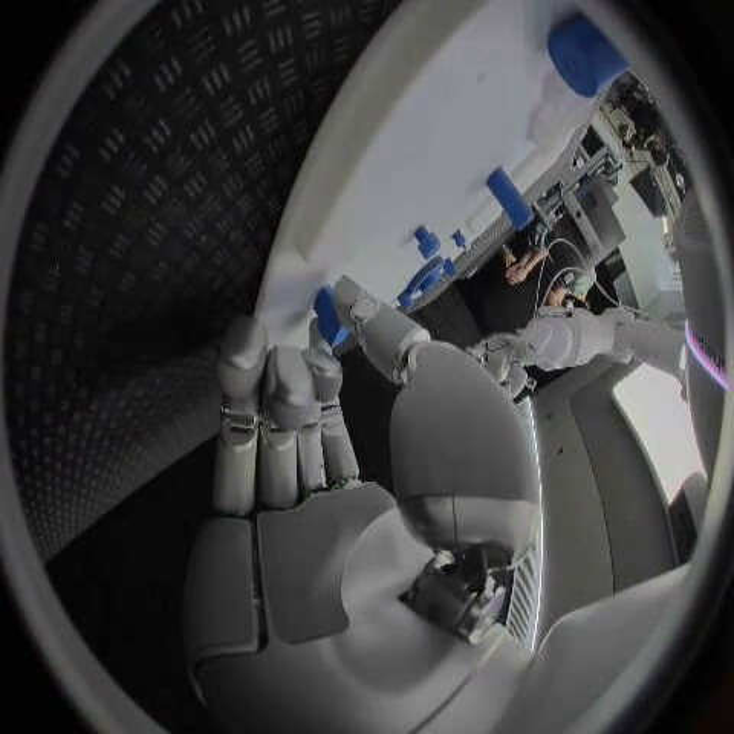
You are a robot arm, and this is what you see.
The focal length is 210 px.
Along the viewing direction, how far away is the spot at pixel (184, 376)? It's roughly 9.5cm from the lens.
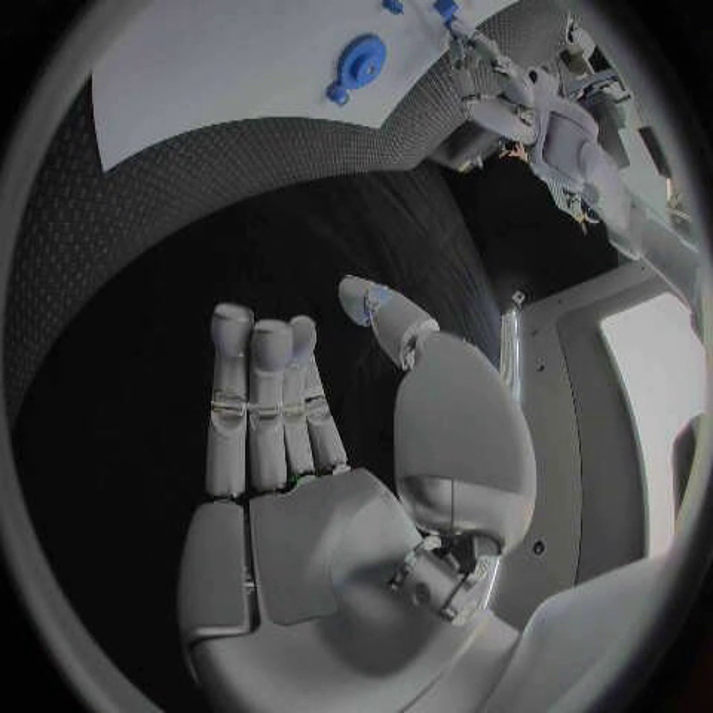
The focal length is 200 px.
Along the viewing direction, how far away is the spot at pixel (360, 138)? It's roughly 28.6cm from the lens.
